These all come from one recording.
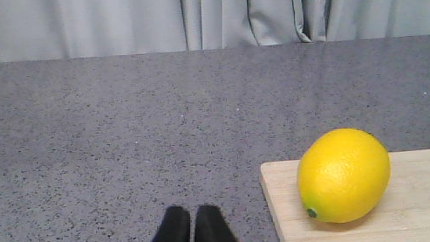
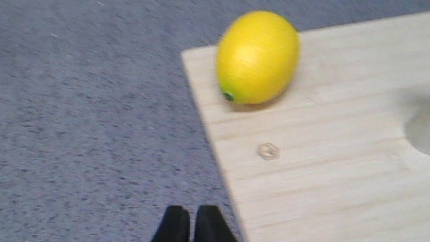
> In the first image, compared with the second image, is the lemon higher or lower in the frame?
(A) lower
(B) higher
A
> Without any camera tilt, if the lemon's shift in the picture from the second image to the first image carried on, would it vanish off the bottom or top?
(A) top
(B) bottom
B
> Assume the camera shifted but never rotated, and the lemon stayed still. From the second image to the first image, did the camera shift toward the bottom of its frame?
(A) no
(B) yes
A
